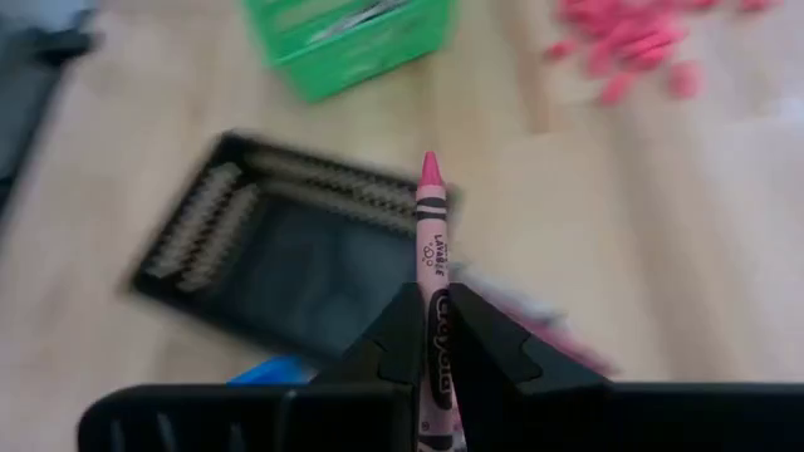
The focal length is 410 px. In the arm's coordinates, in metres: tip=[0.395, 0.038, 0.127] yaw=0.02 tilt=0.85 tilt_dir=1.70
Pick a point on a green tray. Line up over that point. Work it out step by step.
Green tray: at (324, 64)
Where the gripper would land: (440, 298)
Offset right in the image: about -0.082 m
Offset up in the image: about 0.215 m
Image right, in the arm's axes = (cos(yaw), sin(yaw)) = (cos(0.02), sin(0.02)) = (1.000, 0.020)
Image up, in the arm's axes = (-sin(yaw), cos(yaw)) = (-0.020, 1.000)
Move = offset right * image right + offset up * image up = -0.082 * (1.000, 0.020) + 0.215 * (-0.020, 1.000) = (-0.086, 0.213) m
Goal = tip + move = (0.395, 0.038) + (-0.086, 0.213) = (0.309, 0.251) m
Length of the move = sqrt((-0.086)^2 + 0.213^2) = 0.230 m
Lined up already (within 0.02 m)? 0.230 >= 0.02, so no
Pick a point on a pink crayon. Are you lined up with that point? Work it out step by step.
Pink crayon: at (436, 418)
Where the gripper would land: (440, 298)
Offset right in the image: about -0.002 m
Offset up in the image: about -0.030 m
Image right, in the arm's axes = (cos(yaw), sin(yaw)) = (cos(0.02), sin(0.02)) = (1.000, 0.020)
Image up, in the arm's axes = (-sin(yaw), cos(yaw)) = (-0.020, 1.000)
Move = offset right * image right + offset up * image up = -0.002 * (1.000, 0.020) + (-0.030) * (-0.020, 1.000) = (-0.001, -0.030) m
Goal = tip + move = (0.395, 0.038) + (-0.001, -0.030) = (0.394, 0.008) m
Length of the move = sqrt((-0.001)^2 + (-0.030)^2) = 0.030 m
Lined up (within 0.02 m)? 0.030 >= 0.02, so no
